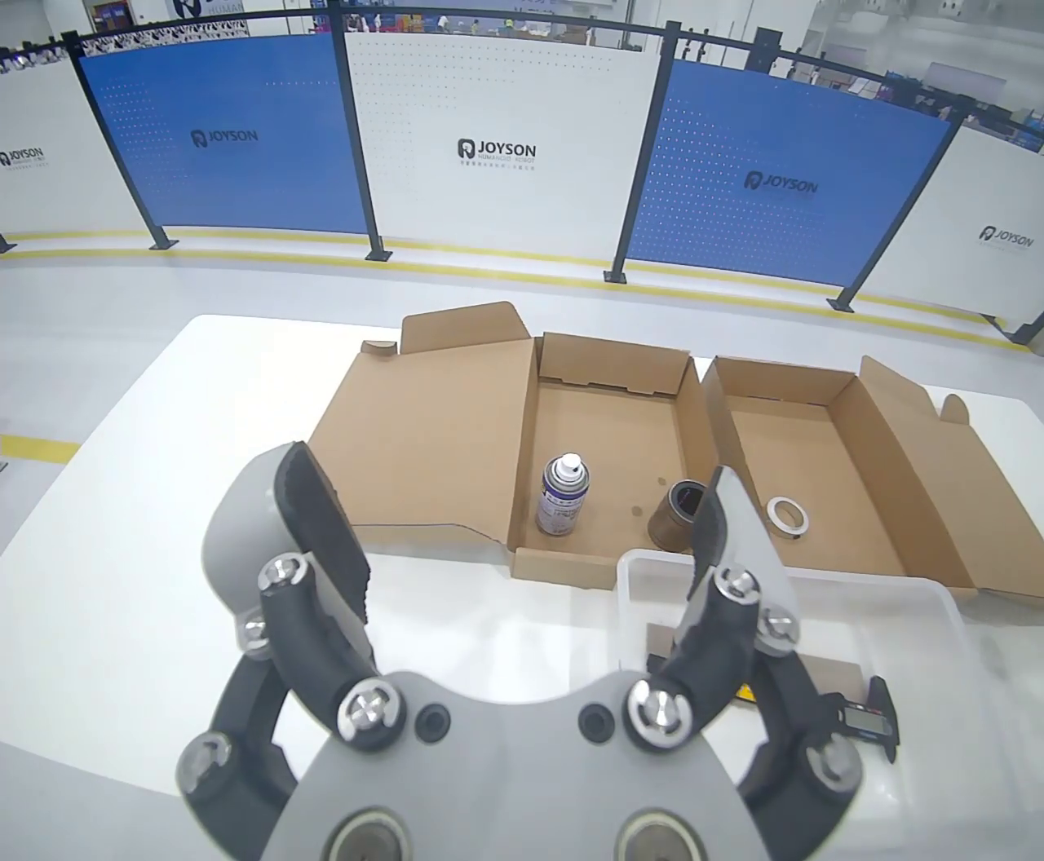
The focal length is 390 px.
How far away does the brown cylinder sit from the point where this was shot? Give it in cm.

38 cm

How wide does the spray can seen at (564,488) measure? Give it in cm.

4 cm

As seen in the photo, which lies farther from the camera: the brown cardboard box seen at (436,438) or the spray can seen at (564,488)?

The brown cardboard box

